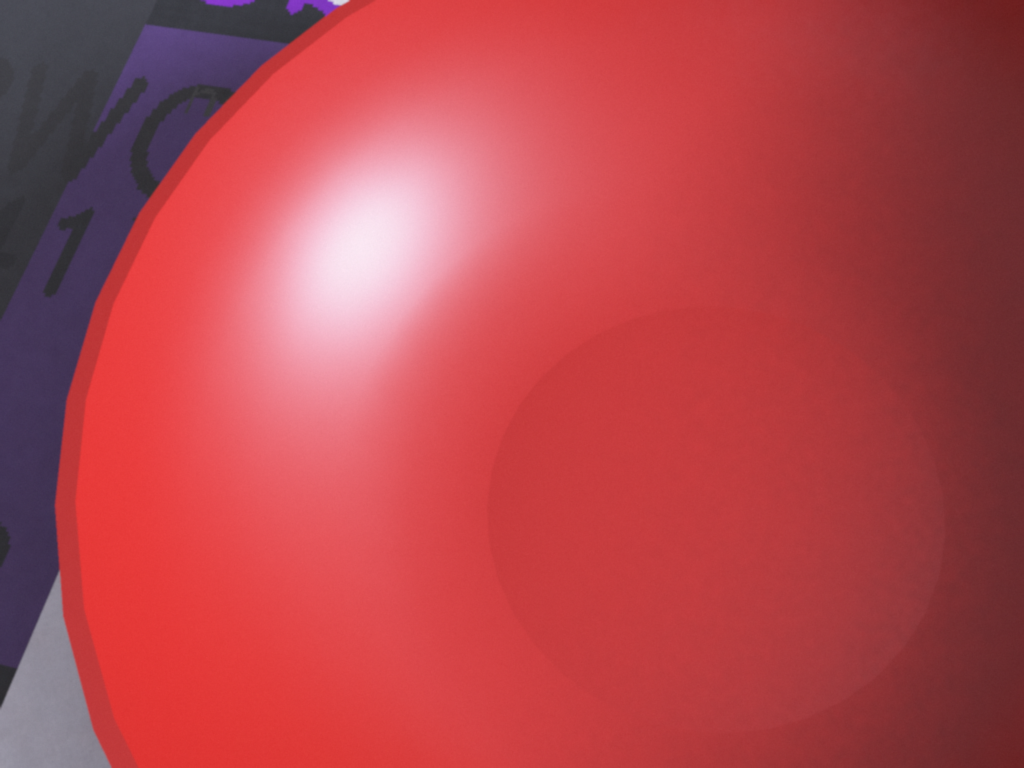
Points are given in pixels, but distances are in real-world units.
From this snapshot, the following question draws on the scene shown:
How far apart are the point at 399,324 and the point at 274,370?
26 mm

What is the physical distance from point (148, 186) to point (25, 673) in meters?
0.104

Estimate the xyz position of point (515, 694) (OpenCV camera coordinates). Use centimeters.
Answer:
(0.1, 5.1, 20.5)

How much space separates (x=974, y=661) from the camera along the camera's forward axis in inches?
7.84

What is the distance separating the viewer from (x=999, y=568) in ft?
0.673

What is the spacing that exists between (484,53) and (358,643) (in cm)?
10.8

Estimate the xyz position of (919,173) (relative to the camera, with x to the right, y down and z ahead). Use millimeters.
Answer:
(74, -38, 227)

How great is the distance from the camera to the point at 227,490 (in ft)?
0.671

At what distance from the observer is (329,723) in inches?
7.56

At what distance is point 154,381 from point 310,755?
0.208 feet

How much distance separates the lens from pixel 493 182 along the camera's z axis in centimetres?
23.6

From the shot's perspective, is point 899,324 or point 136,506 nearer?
point 136,506

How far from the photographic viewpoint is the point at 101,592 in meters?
0.175

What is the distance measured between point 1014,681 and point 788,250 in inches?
3.41

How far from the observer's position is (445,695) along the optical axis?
0.668ft

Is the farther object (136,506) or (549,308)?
(549,308)

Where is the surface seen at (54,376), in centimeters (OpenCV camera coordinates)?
(-9.1, -0.1, 24.8)

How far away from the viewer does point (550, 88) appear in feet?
0.767

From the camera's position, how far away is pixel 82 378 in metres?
0.187

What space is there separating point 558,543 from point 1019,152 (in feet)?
0.346

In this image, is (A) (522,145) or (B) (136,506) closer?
(B) (136,506)
